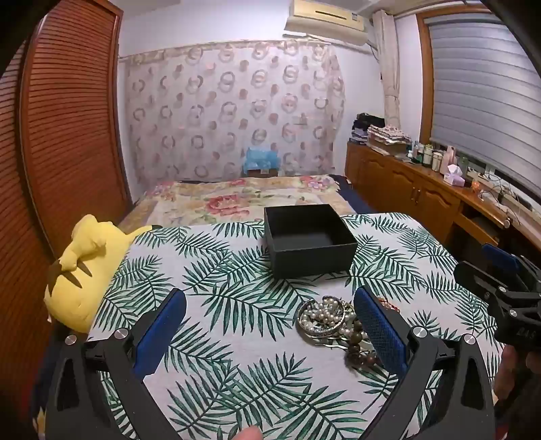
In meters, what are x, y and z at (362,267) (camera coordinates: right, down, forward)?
(0.157, 0.064, 0.327)

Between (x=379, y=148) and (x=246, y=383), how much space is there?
200.0 centimetres

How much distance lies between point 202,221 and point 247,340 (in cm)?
87.1

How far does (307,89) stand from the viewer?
1.75 meters

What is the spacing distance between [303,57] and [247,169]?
136.4 cm

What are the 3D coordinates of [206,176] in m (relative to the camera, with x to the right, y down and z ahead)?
(-0.676, -0.569, 2.080)

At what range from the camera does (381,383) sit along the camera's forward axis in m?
0.16

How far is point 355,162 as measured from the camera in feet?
6.66

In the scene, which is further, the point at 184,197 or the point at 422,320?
the point at 184,197

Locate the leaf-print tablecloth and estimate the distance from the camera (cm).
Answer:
[237, 305], 26.9 cm

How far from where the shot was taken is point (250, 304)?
27.0cm

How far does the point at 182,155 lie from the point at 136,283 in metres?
1.96

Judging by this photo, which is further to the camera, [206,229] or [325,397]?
[206,229]

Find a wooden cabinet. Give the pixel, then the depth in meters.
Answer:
(423, 190), 1.176 meters

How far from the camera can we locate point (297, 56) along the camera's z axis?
1.55 metres

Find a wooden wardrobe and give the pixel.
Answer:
(68, 129)

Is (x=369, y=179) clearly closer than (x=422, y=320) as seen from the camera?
No

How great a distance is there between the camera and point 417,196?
1240mm

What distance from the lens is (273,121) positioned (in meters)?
1.92

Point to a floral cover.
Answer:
(237, 200)

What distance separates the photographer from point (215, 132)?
187.0 cm

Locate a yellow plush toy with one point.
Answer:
(85,271)
